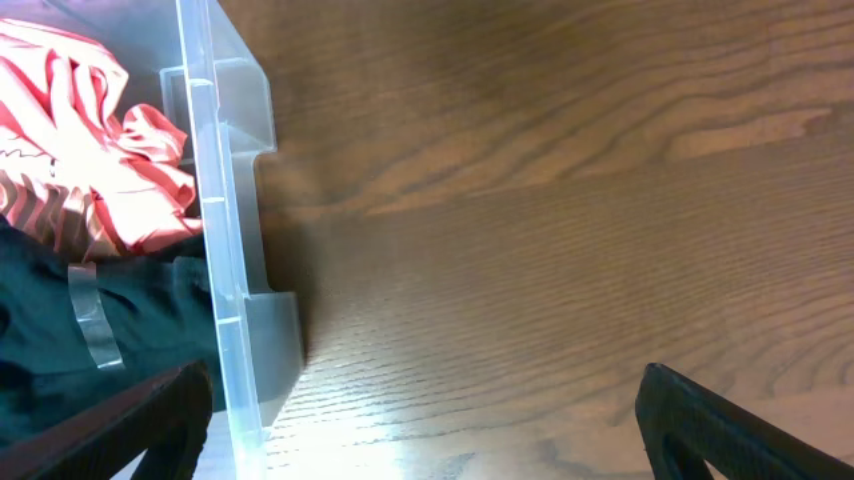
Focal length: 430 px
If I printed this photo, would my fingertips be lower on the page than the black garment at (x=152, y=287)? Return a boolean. True
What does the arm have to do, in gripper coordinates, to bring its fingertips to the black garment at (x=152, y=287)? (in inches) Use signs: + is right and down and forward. (-5.8, 2.0, 5.1)
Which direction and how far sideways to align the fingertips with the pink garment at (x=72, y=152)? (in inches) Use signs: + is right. -8.1
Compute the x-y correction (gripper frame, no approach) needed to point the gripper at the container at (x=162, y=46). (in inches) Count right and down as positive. (-7.5, -2.7)
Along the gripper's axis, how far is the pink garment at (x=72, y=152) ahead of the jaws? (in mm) 174
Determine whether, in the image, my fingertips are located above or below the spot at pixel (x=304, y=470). Above
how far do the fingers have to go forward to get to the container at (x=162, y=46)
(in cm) 26.5
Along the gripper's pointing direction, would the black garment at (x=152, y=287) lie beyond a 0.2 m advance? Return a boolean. False
